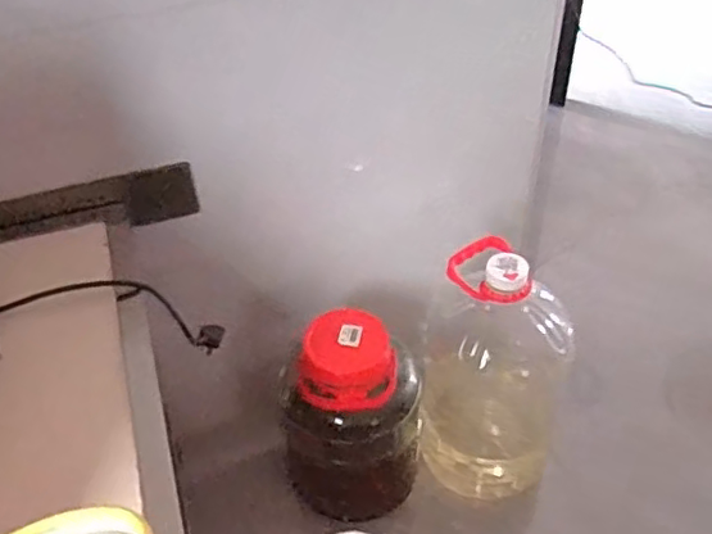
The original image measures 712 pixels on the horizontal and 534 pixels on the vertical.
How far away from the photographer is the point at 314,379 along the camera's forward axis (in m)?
1.09

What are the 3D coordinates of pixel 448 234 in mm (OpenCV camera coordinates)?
(154, -55, 1251)

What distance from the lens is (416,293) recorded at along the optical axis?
123.0 cm

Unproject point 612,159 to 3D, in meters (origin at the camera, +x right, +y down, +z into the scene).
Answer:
(0.713, -0.298, 2.086)

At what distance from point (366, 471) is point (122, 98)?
2.206ft

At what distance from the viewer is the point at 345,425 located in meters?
1.11

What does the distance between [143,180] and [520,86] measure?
0.57m

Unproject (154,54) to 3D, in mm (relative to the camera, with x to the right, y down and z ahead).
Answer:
(-264, -278, 984)

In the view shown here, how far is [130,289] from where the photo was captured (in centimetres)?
88.8

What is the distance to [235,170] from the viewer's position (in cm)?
109.4

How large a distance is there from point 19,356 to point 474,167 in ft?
2.36

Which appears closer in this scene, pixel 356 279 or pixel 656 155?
pixel 356 279

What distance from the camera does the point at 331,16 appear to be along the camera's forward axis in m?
1.02

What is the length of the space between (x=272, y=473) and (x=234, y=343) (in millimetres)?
236

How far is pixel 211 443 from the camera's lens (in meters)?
1.26

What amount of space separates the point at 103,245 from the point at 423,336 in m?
0.51

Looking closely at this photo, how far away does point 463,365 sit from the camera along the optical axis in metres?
1.26

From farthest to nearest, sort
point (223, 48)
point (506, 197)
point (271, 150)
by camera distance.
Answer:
point (506, 197)
point (271, 150)
point (223, 48)

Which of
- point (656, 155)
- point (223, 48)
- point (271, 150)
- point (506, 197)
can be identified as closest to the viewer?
point (223, 48)

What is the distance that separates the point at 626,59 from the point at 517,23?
3.241 ft

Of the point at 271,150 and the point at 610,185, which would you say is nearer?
the point at 271,150

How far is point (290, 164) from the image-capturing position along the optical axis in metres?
1.13

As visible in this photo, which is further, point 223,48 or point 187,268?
point 187,268
